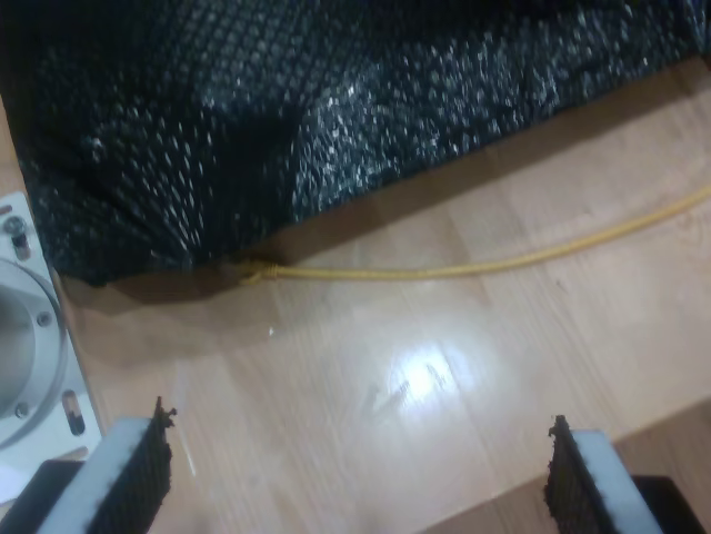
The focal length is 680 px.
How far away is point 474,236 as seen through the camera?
16.04 inches

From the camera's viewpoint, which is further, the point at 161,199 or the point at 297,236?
the point at 297,236

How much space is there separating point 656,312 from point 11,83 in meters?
0.399

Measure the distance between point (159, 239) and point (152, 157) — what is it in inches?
1.86

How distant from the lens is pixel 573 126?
42.5 cm

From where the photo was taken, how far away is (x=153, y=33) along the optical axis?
0.392 metres

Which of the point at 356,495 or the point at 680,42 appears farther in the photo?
the point at 680,42

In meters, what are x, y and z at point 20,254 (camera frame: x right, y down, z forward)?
(-0.206, -0.006, 0.410)

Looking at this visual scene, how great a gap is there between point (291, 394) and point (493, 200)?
0.549 ft

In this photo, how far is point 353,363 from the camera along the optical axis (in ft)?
1.277

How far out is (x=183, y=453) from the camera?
0.379 m

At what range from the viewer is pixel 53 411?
1.269 ft

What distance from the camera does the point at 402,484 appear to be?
37.3 cm

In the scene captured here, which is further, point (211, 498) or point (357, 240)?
point (357, 240)

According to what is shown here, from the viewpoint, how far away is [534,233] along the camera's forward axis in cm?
40.7

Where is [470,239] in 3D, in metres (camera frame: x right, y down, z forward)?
(0.064, -0.015, 0.407)

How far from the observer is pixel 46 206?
378mm

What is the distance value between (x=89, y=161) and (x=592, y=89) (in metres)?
0.288

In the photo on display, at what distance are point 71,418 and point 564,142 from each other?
0.335 meters

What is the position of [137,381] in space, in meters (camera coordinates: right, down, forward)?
(-0.130, 0.067, 0.391)

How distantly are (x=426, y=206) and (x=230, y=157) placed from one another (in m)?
0.120
